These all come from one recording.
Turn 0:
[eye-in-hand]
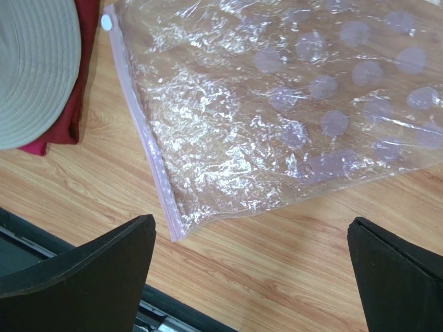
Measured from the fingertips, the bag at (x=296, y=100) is 0.217 metres away.
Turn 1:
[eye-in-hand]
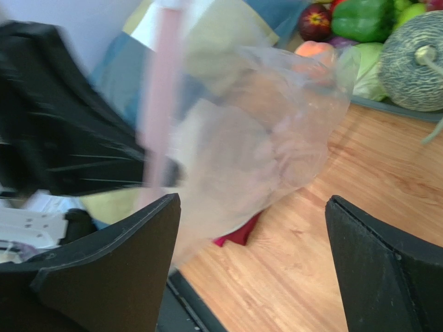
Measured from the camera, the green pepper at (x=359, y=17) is 0.454 metres away.
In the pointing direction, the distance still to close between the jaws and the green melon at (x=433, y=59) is 0.227 metres.
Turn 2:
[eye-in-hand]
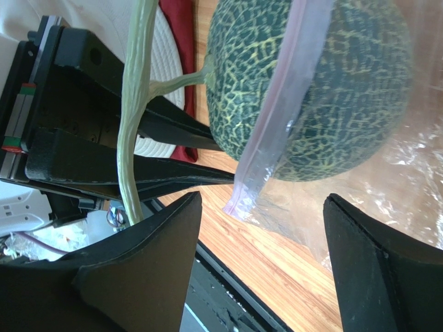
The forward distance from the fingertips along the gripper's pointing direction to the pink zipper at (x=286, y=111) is 0.015 metres.
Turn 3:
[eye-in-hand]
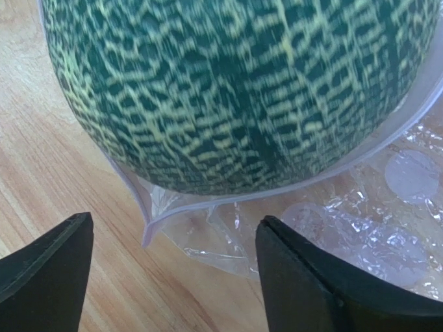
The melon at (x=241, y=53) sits 0.078 metres from the gripper's fingertips.
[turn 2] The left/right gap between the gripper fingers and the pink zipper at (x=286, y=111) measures 0.011 metres to the right.
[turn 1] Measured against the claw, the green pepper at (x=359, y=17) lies right.
